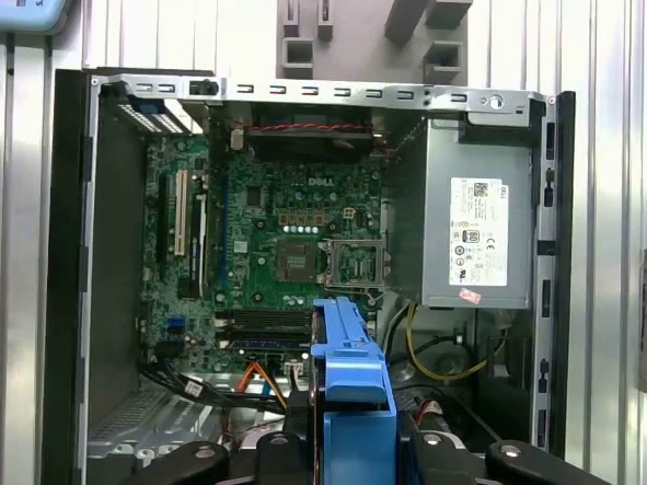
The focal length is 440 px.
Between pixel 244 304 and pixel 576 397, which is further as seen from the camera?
pixel 576 397

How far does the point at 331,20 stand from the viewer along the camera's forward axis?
44.4cm

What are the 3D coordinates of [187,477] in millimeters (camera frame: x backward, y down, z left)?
(-99, 54, 31)

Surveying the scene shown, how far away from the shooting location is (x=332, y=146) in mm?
352

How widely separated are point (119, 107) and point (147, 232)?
0.446 feet

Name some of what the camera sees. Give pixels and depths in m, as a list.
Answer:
- motherboard (290, 252): 0.450 m

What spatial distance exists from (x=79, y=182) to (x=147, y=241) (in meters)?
0.159

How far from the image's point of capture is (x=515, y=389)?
1.114 ft

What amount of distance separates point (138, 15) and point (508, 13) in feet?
1.343

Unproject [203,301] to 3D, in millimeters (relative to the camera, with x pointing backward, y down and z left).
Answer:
(-446, 61, 124)

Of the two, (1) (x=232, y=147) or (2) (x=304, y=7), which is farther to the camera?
(2) (x=304, y=7)

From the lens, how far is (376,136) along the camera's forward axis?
0.366 metres

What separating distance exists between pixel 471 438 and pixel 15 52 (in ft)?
1.955

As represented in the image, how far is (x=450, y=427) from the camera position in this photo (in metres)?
0.378

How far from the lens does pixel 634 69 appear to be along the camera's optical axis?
0.488 metres

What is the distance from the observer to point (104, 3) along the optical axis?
1.535ft

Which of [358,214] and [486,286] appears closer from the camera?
[486,286]

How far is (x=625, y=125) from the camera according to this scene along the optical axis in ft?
1.595
